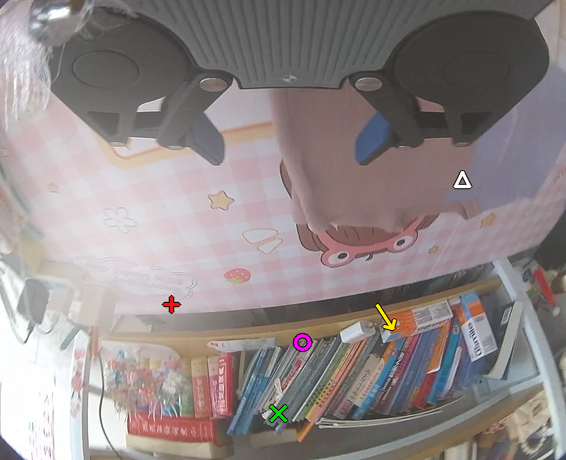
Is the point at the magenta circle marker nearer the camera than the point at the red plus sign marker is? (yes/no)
no
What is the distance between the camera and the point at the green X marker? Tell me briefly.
It's about 39 cm away.
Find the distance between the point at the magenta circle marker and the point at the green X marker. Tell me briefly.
~16 cm
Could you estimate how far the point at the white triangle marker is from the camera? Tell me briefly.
I'd say 24 cm.
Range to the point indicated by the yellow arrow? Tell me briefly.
Close to 44 cm.
